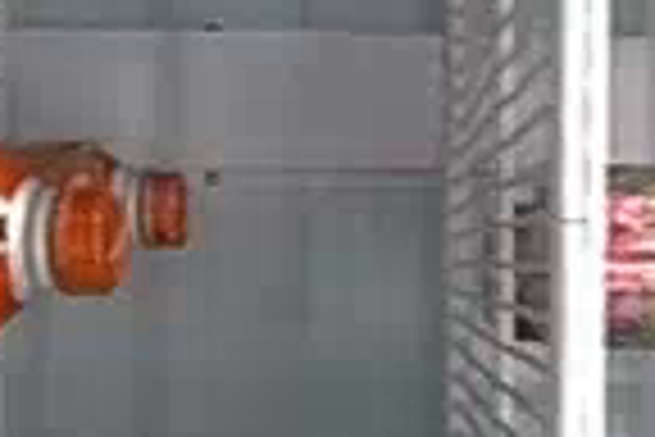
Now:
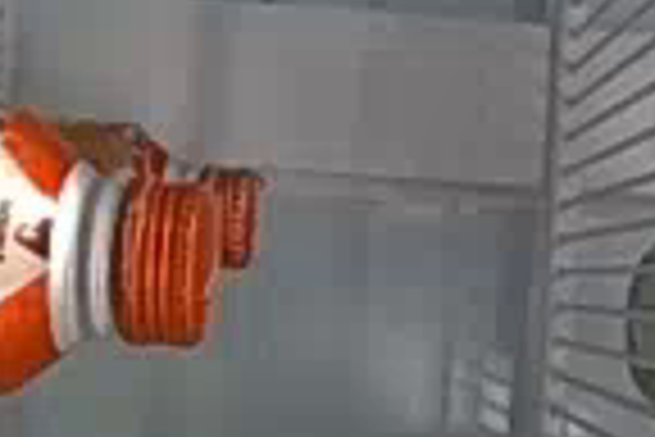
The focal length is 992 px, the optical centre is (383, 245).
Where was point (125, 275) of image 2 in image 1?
[58, 250]
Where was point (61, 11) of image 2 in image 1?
[46, 48]
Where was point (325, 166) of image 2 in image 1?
[264, 160]
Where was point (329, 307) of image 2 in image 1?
[275, 273]
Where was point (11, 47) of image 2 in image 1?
[9, 80]
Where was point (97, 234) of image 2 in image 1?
[38, 225]
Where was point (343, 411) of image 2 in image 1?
[291, 357]
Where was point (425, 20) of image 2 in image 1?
[339, 36]
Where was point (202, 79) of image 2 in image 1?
[161, 96]
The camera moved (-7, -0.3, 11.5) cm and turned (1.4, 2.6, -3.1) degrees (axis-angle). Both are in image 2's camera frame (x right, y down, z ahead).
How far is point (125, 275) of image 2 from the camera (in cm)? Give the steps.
Same point in image 1: (58, 250)
Lens distortion: small
Without the rotation = (58, 250) rotated by (-1.4, -2.6, 3.1) degrees = (7, 255)
Shift in x = 7 - 125 = -118 px
Pixels from centre = 7 - 383 = -376 px
Depth = (focal length * move right - pixels from centre * move ahead) / shift = (992 * (-7) - (-376) * 11.5) / (-118) = (-6944 - (-4324)) / (-118) = -2620 / (-118) = 22.2 cm
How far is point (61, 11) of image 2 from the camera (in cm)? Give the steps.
Same point in image 1: (46, 48)
Lens distortion: small
Without the rotation = (46, 48) rotated by (-1.4, -2.6, 3.1) degrees = (7, 51)
Shift in x = 7 - 61 = -54 px
Pixels from centre = 7 - 383 = -376 px
Depth = (focal length * move right - pixels from centre * move ahead) / shift = (992 * (-7) - (-376) * 11.5) / (-54) = (-6944 - (-4324)) / (-54) = -2620 / (-54) = 48.5 cm
